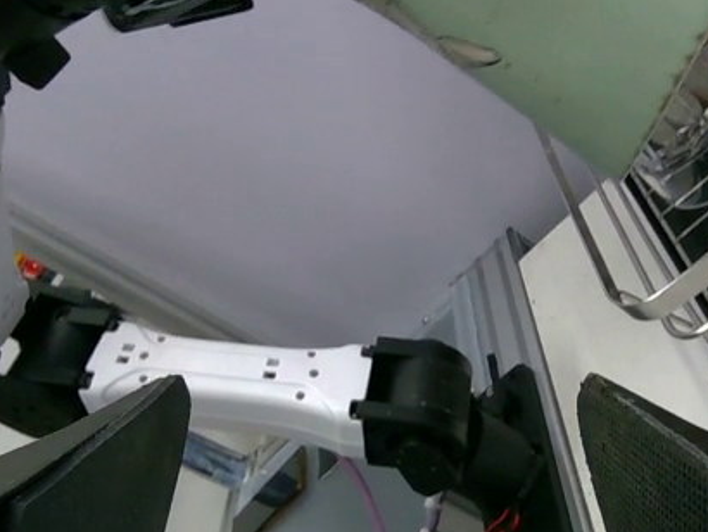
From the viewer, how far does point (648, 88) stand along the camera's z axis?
0.147m

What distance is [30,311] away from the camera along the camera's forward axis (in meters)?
0.472

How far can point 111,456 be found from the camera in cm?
10.8

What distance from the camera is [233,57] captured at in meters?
0.623

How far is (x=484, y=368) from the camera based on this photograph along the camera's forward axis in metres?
0.611

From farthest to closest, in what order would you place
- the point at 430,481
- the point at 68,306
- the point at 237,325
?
the point at 237,325 > the point at 68,306 > the point at 430,481

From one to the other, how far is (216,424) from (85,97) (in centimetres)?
37.0

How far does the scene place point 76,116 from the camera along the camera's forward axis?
661mm

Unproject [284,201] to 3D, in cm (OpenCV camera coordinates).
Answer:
(-7.1, -6.6, 70.9)

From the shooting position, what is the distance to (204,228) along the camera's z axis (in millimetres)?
731

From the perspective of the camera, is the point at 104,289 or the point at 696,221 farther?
the point at 104,289

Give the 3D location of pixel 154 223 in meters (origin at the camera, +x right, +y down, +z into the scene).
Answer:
(-0.210, -0.044, 0.728)

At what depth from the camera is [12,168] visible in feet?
2.281

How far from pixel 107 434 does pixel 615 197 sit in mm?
565

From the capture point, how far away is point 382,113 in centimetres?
65.0

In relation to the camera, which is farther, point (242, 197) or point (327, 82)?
point (242, 197)

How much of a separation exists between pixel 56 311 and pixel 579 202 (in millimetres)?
483

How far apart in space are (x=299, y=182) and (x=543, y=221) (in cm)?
25.7

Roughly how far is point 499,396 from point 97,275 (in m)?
0.445

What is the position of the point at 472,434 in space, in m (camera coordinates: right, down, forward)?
(0.082, 0.117, 0.465)

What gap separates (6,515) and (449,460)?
376 millimetres

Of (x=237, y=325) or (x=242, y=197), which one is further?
(x=237, y=325)

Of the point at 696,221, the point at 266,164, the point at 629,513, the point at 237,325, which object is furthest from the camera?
the point at 237,325
